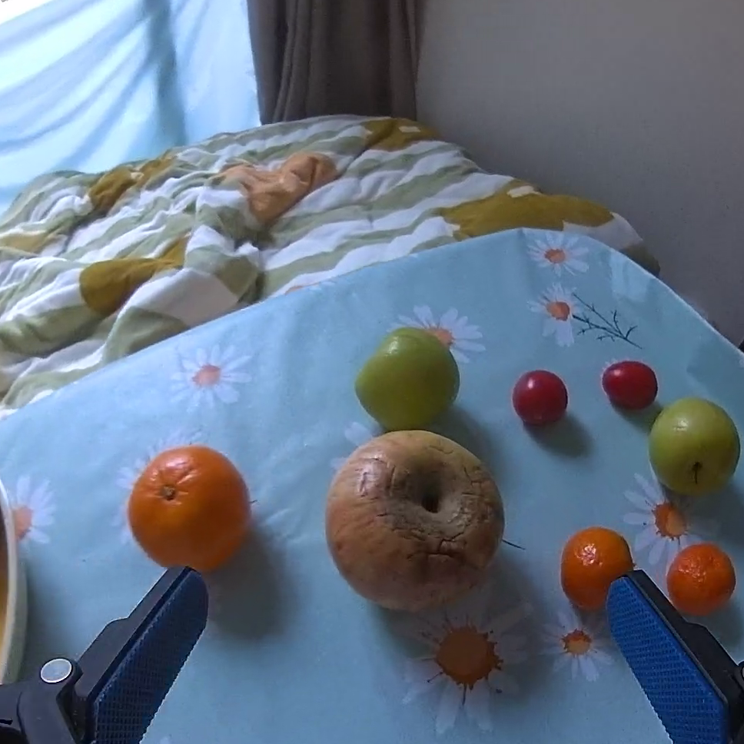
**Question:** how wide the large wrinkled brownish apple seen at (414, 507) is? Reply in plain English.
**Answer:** The breadth of the large wrinkled brownish apple seen at (414, 507) is about 0.066 metres.

